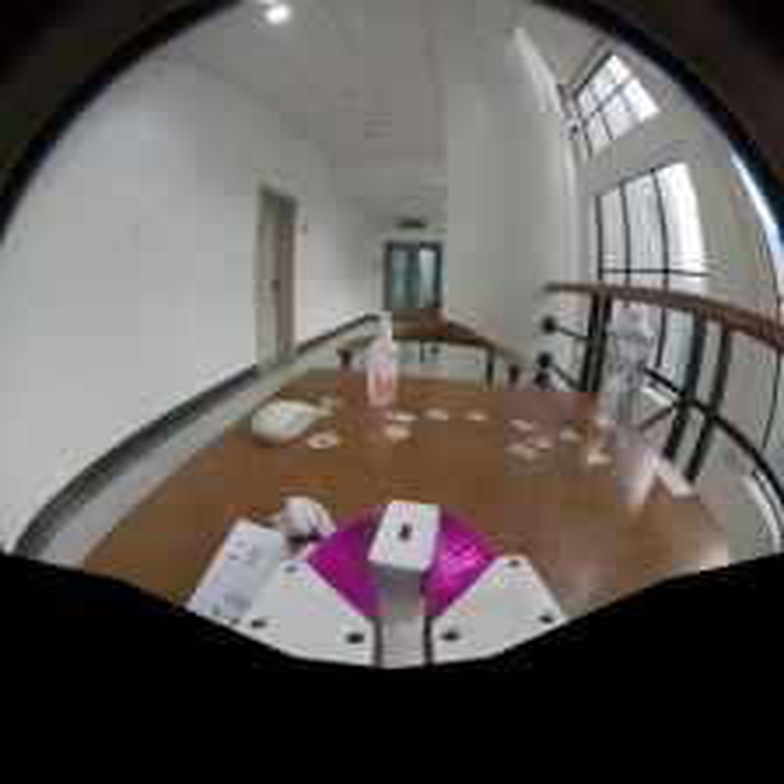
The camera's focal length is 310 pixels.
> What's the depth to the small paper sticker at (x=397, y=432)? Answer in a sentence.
The small paper sticker at (x=397, y=432) lies at roughly 41 cm from the camera.
